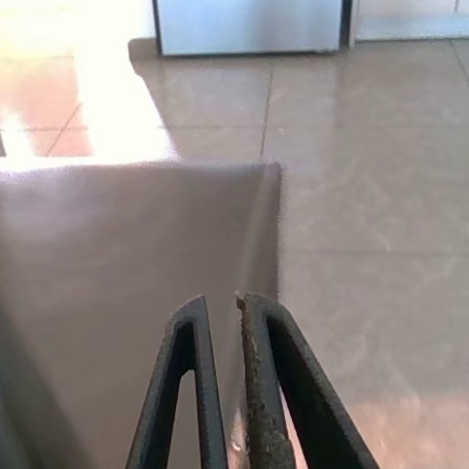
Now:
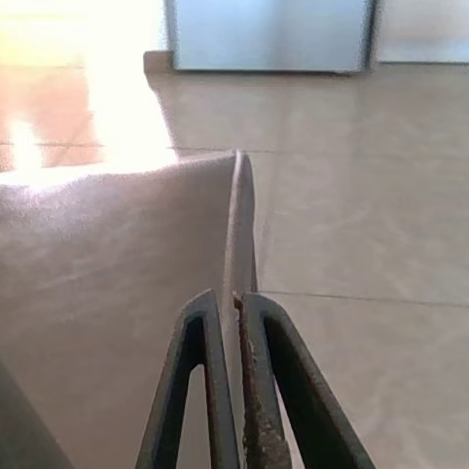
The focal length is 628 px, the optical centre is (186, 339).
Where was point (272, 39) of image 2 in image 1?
[255, 23]
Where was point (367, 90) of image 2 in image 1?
[346, 67]
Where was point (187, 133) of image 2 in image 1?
[176, 113]
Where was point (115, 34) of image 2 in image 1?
[101, 25]
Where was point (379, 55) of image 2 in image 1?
[357, 34]
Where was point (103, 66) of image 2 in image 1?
[92, 55]
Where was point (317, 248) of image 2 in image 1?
[304, 210]
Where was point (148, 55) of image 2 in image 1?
[133, 43]
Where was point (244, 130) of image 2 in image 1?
[231, 108]
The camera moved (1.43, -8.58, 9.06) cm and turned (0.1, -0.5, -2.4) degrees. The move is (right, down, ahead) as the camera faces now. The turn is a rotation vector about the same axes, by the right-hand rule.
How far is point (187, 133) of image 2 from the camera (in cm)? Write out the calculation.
Same point in image 1: (176, 113)
Lens distortion: small
Without the rotation = (176, 113) rotated by (-0.1, 0.5, 2.4) degrees = (191, 114)
Disparity in y = 114 − 133 = -19 px
Pixels from centre = 114 − 339 = -225 px
Depth = (focal length × move down − pixels from centre × move ahead) ÷ disparity = (628 × (-8.58) − (-225) × 9.06) ÷ (-19) = (-5388.24 − (-2038.5)) ÷ (-19) = -3349.74 ÷ (-19) = 176.3 cm
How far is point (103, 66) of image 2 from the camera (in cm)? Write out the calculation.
Same point in image 1: (92, 55)
Lens distortion: small
Without the rotation = (92, 55) rotated by (-0.1, 0.5, 2.4) degrees = (110, 53)
Disparity in y = 53 − 66 = -13 px
Pixels from centre = 53 − 339 = -286 px
Depth = (focal length × move down − pixels from centre × move ahead) ÷ disparity = (628 × (-8.58) − (-286) × 9.06) ÷ (-13) = (-5388.24 − (-2591.16)) ÷ (-13) = -2797.08 ÷ (-13) = 215.2 cm
